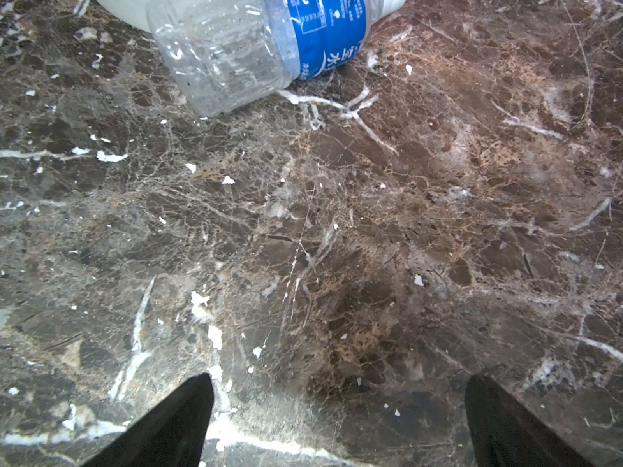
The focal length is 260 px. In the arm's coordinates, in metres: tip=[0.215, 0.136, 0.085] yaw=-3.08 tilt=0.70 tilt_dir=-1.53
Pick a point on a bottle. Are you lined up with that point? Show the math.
Bottle: at (237, 47)
Spot straight below the gripper: (332, 354)
Offset right in the image ≈ -0.053 m
Offset up in the image ≈ 0.162 m
Image right, in the arm's axes = (cos(yaw), sin(yaw)) = (cos(-3.08), sin(-3.08)) = (-0.998, -0.062)
Image up, in the arm's axes = (-sin(yaw), cos(yaw)) = (0.062, -0.998)
Move = offset right · image right + offset up · image up = -0.053 · (-0.998, -0.062) + 0.162 · (0.062, -0.998) = (0.063, -0.158) m
Target = tip + move = (0.215, 0.136) + (0.063, -0.158) = (0.278, -0.022) m
Length of the move = √(0.063² + (-0.158)²) = 0.170 m
Lined up (within 0.02 m)? 0.170 ≥ 0.02, so no
